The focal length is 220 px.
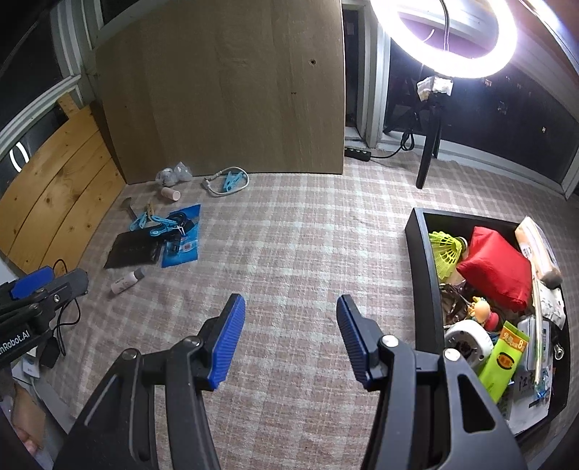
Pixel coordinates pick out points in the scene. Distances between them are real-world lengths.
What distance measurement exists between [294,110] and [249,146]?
105 mm

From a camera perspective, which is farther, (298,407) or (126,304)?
(126,304)

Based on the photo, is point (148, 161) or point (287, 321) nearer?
point (287, 321)

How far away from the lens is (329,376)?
7.88 inches

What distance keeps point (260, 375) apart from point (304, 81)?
40.0cm

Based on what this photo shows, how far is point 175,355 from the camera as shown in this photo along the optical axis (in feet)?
0.21

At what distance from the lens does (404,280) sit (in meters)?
0.25

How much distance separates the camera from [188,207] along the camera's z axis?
1.209 ft

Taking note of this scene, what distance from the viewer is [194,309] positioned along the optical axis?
10.16 inches

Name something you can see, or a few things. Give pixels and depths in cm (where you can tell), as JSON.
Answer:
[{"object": "yellow shuttlecock", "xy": [445, 253], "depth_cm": 23.1}, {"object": "red pouch", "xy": [496, 268]}, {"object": "black stand", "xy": [427, 159], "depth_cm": 31.8}, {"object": "black container", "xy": [416, 253], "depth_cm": 24.8}]

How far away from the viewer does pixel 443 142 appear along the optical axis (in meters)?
0.40

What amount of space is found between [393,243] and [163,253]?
347 mm

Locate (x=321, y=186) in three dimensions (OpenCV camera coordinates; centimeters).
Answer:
(5.4, -9.3, 36.5)

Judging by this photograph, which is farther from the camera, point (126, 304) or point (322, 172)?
point (322, 172)

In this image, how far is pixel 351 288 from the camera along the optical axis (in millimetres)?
256

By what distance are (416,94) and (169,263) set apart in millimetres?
500

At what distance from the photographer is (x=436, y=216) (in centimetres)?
25.5

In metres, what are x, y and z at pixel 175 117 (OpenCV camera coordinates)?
(-0.215, -0.235, 0.336)
